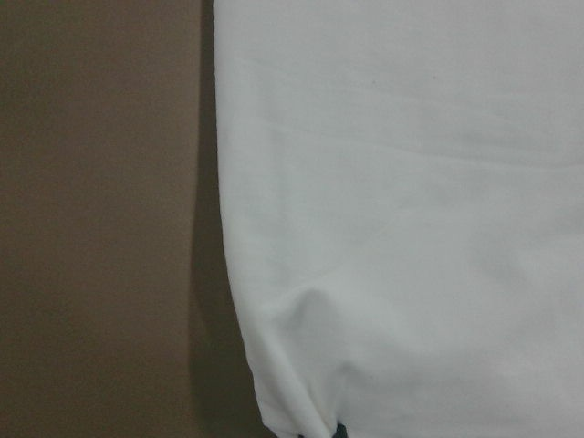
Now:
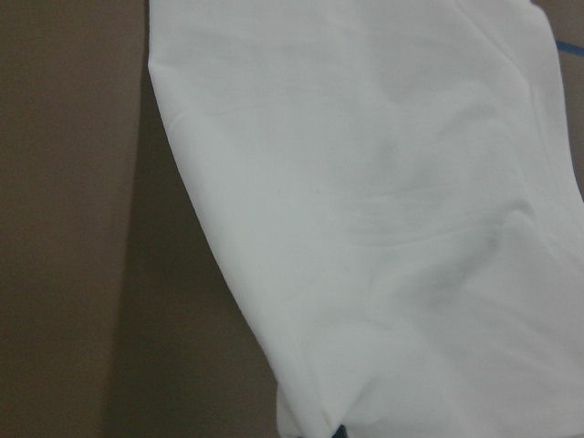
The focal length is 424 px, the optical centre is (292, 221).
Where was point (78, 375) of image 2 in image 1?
out of view
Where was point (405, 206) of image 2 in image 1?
out of view
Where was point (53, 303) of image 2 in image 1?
[88, 346]
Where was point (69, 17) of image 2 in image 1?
out of view
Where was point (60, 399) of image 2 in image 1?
out of view
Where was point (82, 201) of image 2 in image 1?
[133, 187]
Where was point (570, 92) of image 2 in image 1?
out of view
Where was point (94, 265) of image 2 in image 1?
[150, 286]
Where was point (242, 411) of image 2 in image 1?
out of view
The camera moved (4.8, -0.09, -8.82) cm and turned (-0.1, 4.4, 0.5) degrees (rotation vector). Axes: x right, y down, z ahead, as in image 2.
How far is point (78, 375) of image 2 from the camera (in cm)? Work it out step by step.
Match in image 1: out of view, so can't triangulate
Depth ≈ 22.5 cm
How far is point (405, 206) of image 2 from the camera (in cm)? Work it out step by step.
Match in image 1: out of view, so can't triangulate
Depth ≈ 29.6 cm
